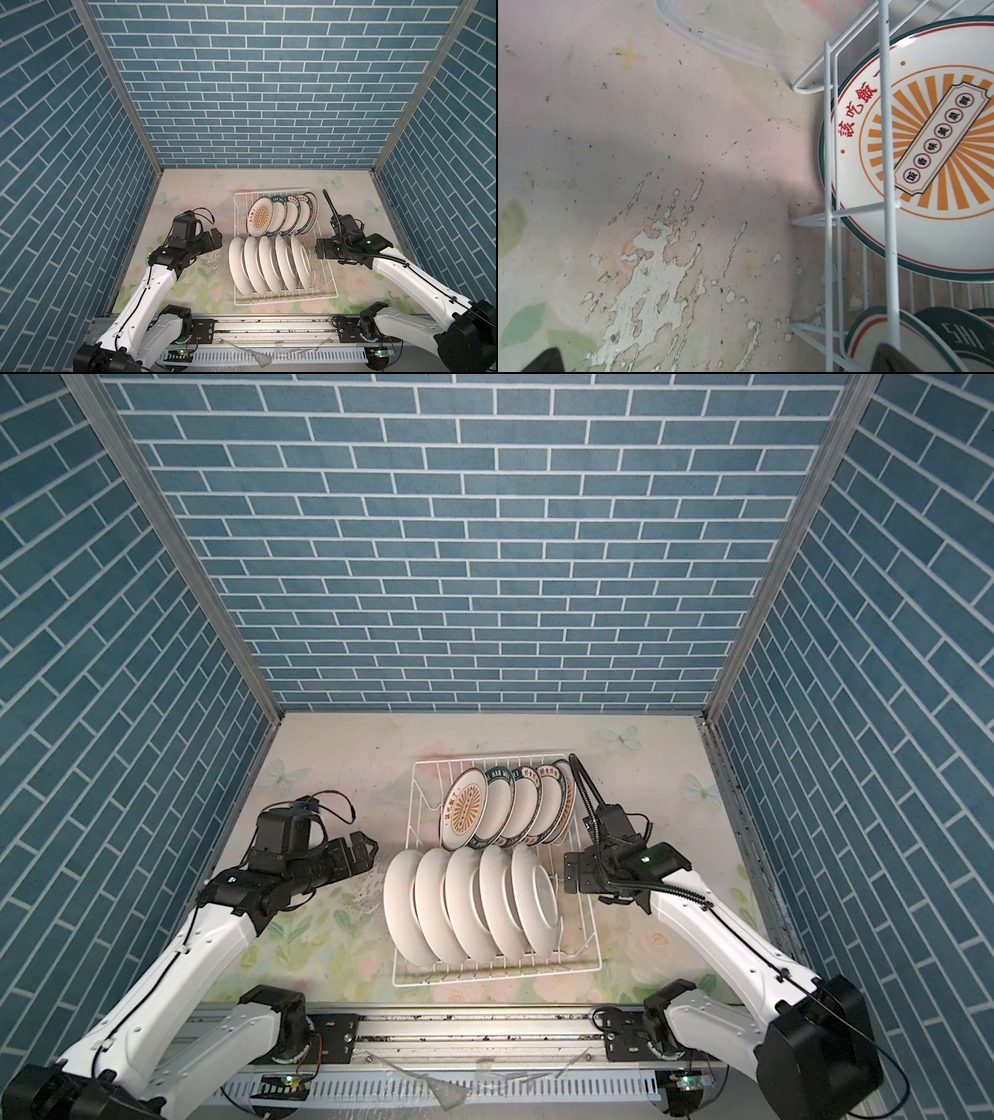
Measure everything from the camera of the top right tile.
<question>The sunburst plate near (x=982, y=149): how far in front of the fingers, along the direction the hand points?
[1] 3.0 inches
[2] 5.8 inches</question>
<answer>2</answer>
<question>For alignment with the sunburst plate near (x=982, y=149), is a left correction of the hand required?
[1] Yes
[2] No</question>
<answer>2</answer>
